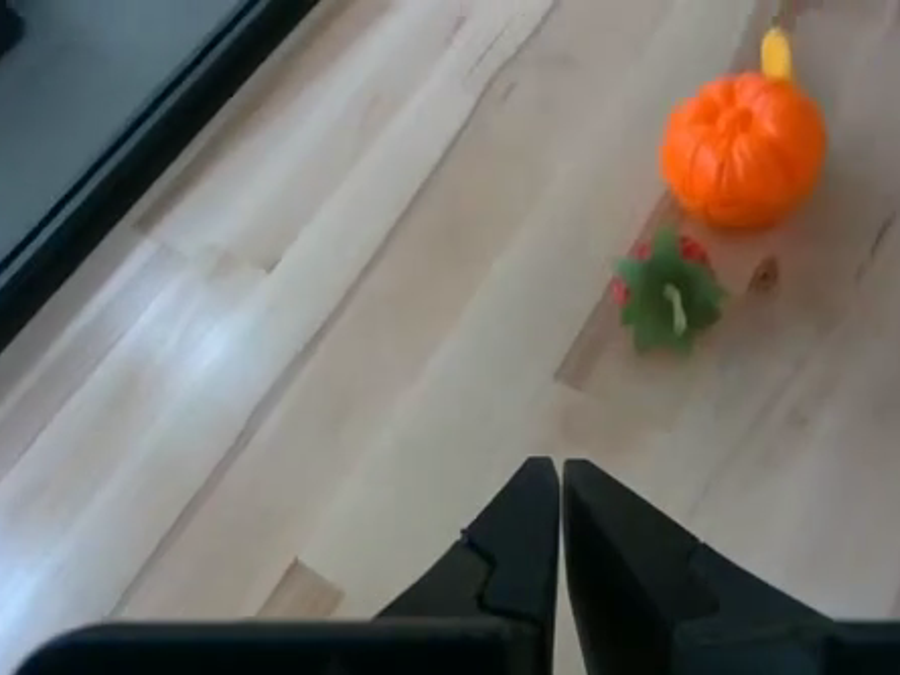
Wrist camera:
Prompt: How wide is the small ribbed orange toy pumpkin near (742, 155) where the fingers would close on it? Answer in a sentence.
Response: The estimated width of the small ribbed orange toy pumpkin near (742, 155) is 5.2 cm.

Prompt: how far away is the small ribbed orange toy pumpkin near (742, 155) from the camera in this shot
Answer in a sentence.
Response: In this image, the depth of the small ribbed orange toy pumpkin near (742, 155) is roughly 20.9 cm.

